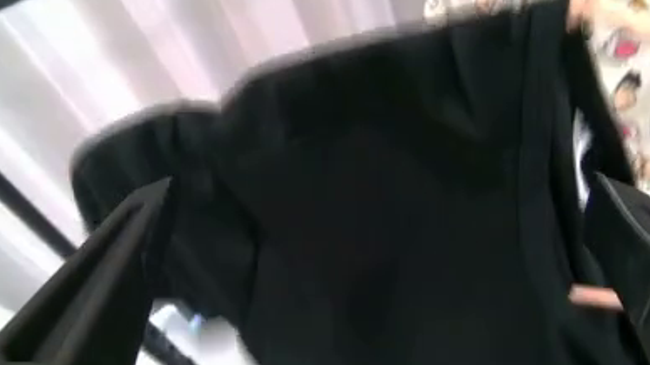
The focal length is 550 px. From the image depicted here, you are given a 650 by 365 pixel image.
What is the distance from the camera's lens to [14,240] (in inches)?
53.14

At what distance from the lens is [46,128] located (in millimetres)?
1203

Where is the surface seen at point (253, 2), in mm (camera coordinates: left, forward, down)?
(150, 1194, -386)

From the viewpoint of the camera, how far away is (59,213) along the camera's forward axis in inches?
52.70

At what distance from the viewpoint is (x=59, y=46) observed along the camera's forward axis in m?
1.12

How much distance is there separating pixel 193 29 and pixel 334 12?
0.32 meters

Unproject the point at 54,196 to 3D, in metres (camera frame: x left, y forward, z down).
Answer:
(0.643, 1.311, 0.035)

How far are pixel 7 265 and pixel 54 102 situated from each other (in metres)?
0.49

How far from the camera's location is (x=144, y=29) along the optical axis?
3.792 ft

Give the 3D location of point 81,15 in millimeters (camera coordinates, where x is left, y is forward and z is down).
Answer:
(476, 1093, -327)

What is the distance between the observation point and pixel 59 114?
119.9 centimetres

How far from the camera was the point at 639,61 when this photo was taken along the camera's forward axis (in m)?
0.61

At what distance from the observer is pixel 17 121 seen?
1172 mm

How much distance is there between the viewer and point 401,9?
1305 millimetres

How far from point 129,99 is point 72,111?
122 millimetres

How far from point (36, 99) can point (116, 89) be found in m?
0.16
